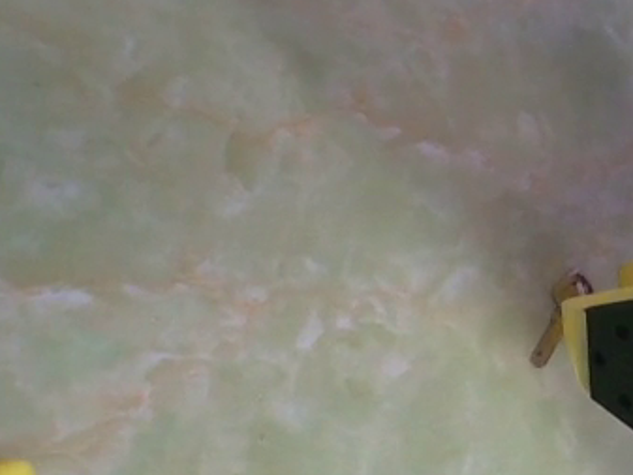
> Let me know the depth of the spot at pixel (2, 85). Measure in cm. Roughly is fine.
It's 22 cm away.
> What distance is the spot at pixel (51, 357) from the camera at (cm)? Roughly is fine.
That's 22 cm.
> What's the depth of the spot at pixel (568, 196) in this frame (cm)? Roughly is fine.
The depth is 34 cm.
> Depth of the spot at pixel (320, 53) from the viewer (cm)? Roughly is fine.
It's 28 cm away.
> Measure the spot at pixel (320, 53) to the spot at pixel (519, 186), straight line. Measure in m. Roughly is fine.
I'd say 0.11 m.
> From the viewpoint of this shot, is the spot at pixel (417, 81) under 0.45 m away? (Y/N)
Y
